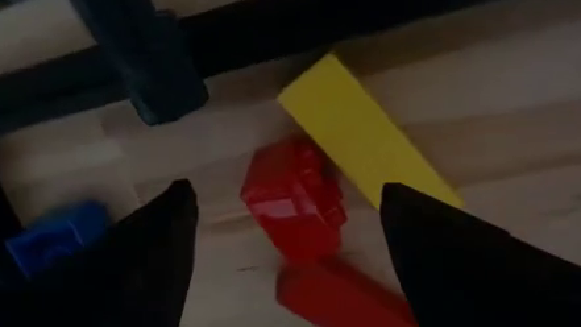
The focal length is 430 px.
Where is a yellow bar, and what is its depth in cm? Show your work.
Location: (359, 133)
Opposite edges: (344, 173), (399, 125)
Apparent span = √((399 − 344)² + (173 − 125)²) = 73 px
Physical span ≈ 2.4 cm
Distance from the camera = focal length × physical span / apparent span = 430 × 2.4 / 73 = 14.1 cm
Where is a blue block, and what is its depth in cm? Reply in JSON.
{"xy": [57, 237], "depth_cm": 16.4}
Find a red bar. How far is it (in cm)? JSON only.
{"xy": [345, 305], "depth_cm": 16.3}
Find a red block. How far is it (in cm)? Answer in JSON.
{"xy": [293, 199], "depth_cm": 14.0}
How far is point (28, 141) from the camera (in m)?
0.175
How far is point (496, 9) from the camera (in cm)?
13.6
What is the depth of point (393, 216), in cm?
9.9
